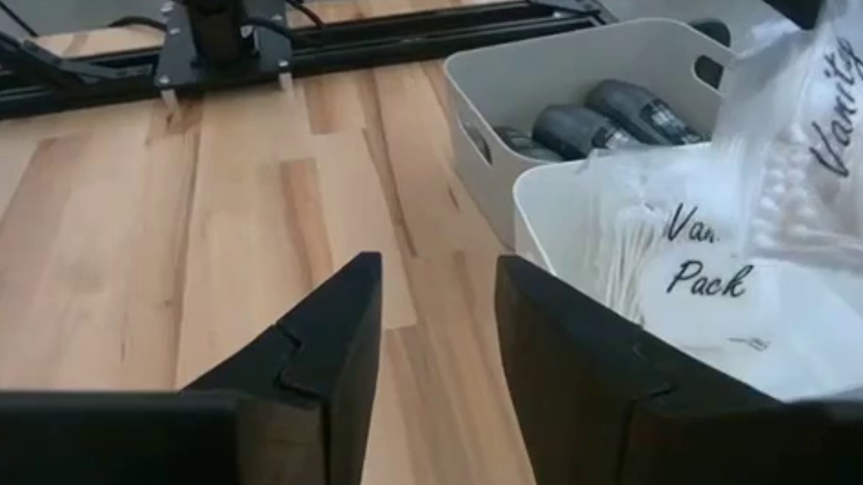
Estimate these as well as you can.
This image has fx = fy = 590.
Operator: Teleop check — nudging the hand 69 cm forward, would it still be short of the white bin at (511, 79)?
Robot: no
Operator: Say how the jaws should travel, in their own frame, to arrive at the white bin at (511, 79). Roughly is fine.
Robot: 7 cm to the right; 3 cm down; 33 cm forward
